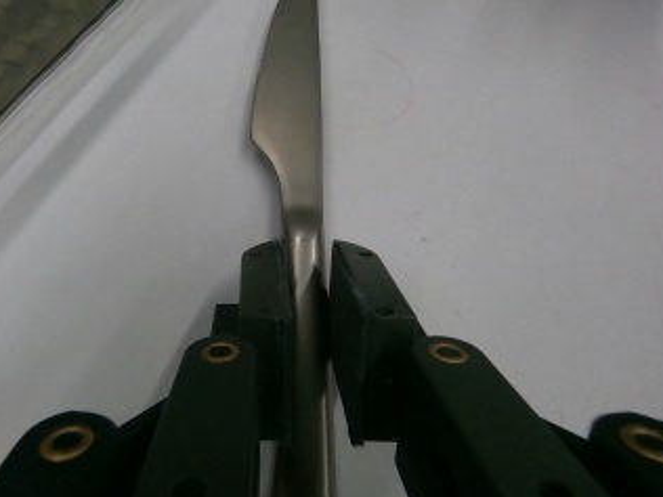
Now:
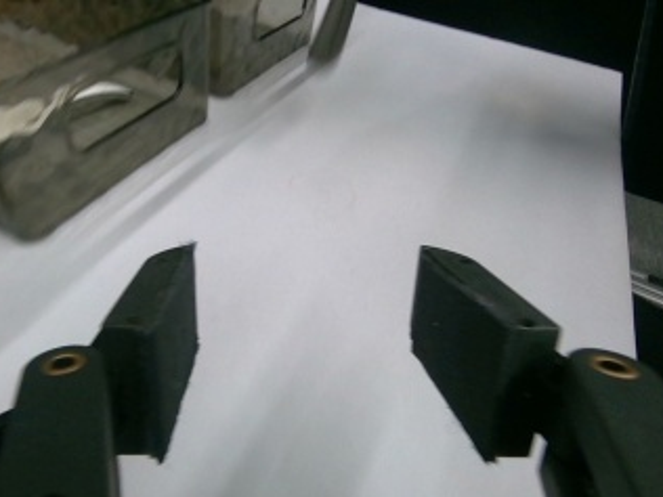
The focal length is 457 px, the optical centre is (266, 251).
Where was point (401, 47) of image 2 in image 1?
out of view
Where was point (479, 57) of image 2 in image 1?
out of view
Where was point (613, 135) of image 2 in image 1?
out of view
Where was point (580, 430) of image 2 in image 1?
on the gripper
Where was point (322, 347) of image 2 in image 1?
hidden
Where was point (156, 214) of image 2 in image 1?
[68, 175]
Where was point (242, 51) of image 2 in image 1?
out of view
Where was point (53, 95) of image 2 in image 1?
out of view
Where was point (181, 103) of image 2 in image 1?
out of view
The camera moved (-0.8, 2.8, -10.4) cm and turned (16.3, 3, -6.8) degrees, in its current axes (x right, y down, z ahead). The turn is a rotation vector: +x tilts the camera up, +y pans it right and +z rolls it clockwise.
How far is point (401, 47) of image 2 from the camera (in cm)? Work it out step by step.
Same point in image 1: out of view, so can't triangulate
Depth ≈ 42.5 cm
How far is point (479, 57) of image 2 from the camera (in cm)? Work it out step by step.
Same point in image 1: out of view, so can't triangulate
Depth ≈ 42.8 cm
